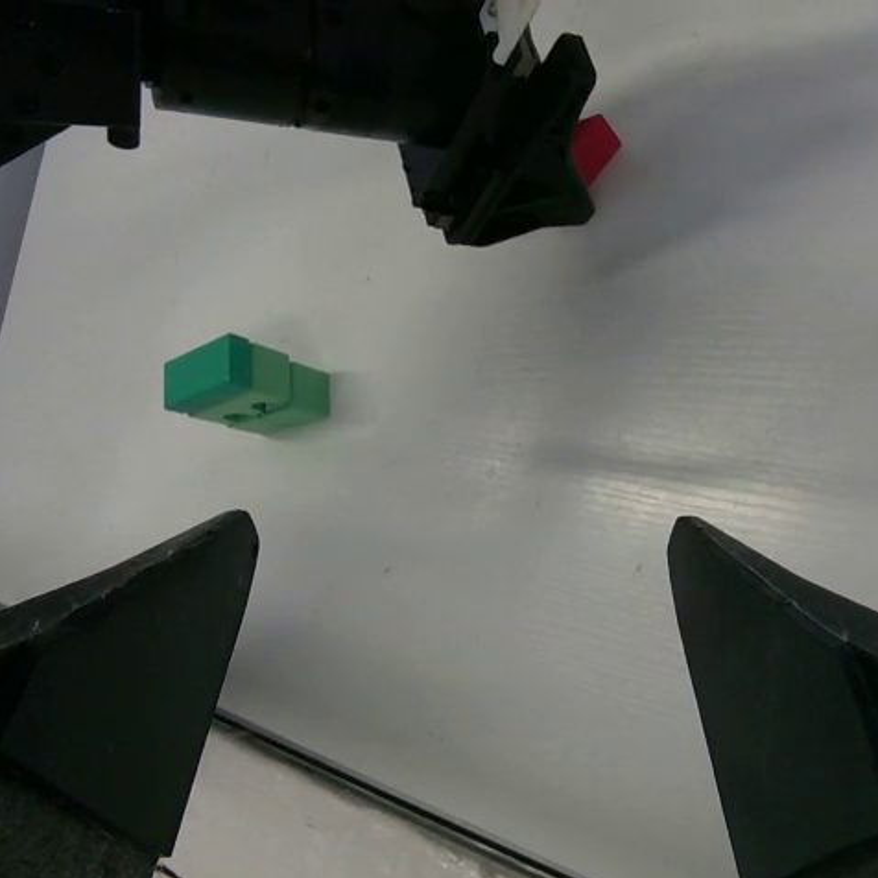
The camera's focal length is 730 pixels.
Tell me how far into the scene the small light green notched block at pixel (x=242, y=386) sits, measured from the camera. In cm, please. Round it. 40 centimetres.
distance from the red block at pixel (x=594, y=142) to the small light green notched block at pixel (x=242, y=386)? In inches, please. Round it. 9 inches.
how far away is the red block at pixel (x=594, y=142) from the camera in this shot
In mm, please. 355 millimetres.
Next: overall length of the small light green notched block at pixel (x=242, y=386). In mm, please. 95 millimetres.
